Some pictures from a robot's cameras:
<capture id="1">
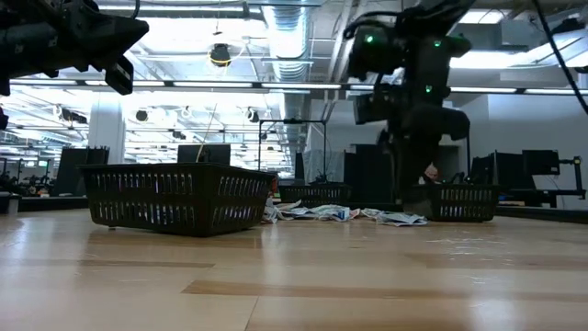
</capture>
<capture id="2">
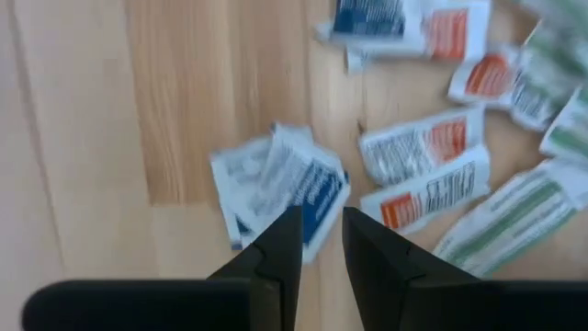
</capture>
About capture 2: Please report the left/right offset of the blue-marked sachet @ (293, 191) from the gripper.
11 mm to the left
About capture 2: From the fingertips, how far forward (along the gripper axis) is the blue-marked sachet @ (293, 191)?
~29 mm
